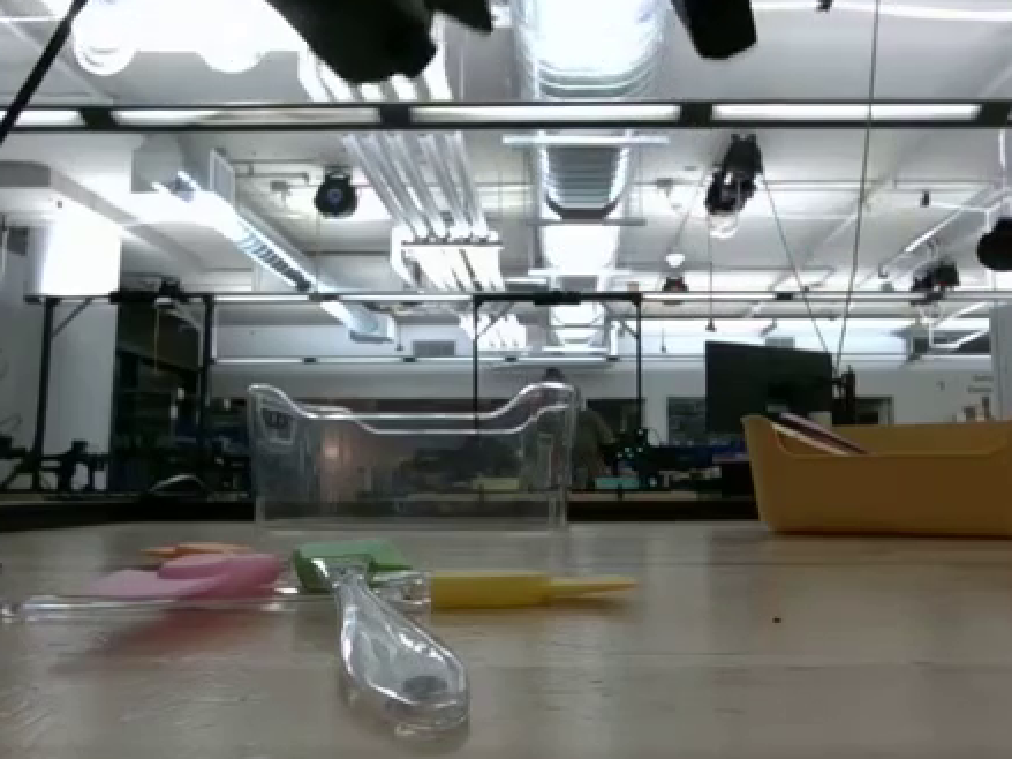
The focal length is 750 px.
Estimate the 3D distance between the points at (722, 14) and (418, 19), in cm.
13.8
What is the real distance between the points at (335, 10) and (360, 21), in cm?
1.2
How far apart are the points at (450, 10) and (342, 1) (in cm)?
4.1
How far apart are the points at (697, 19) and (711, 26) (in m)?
0.014
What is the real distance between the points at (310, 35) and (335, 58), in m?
0.016
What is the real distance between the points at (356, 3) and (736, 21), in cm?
17.0
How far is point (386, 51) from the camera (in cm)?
31.5
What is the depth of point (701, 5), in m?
0.351
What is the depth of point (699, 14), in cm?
35.8
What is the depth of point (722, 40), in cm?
35.5
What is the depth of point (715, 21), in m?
0.349
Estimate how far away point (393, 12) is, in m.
0.301
